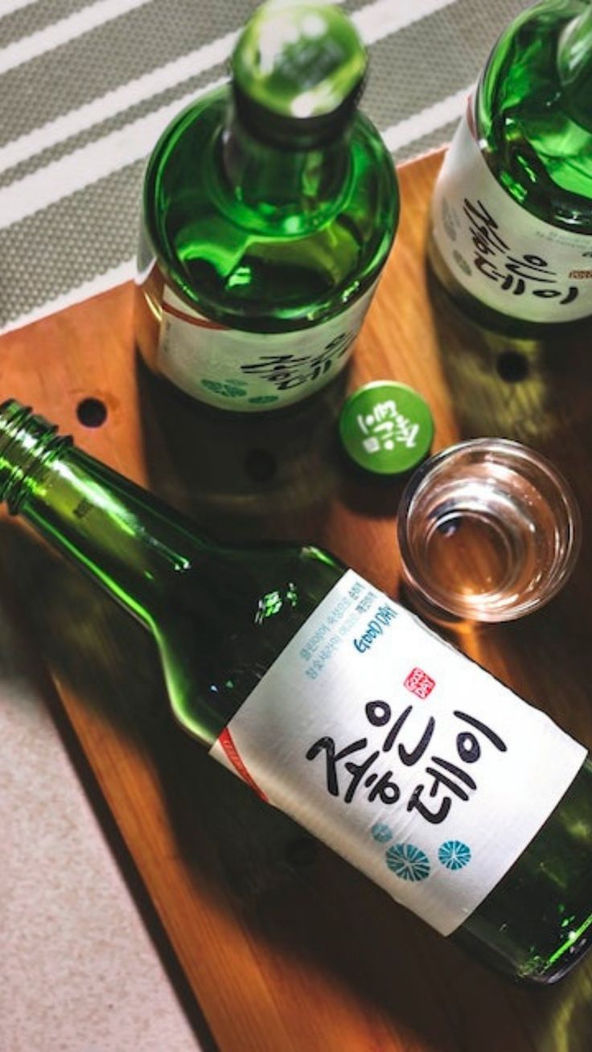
* **estimated 3D distance, the glass rim located at [519, 460] to the white paper label located at [400, 754]:** 11.3 cm
* **farther-by the small glass cup located at [486, 532] vs the white paper label located at [400, 754]:** 8.1 cm
* **point-to-point distance the green bottle cap located at [386, 427]–the small glass cup located at [486, 532]:** 4.4 cm
* **depth at the spot at pixel [314, 478]:** 57.5 cm
* **the spot at pixel [128, 22] camera distance:** 63.4 cm
* **distance from camera to the green bottle cap located at [386, 427]:** 57.1 cm
* **camera depth of the glass rim located at [519, 460]:** 57.6 cm
